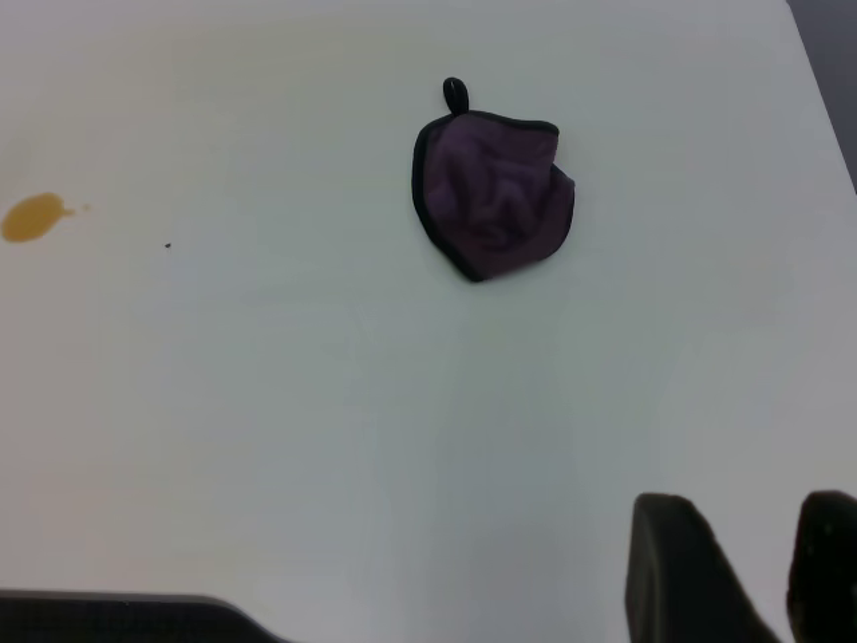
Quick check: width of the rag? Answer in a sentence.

Side to side, the width of the rag is about 134 millimetres.

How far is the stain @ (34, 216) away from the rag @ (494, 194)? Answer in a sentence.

A straight line from the stain to the rag would be 334 millimetres long.

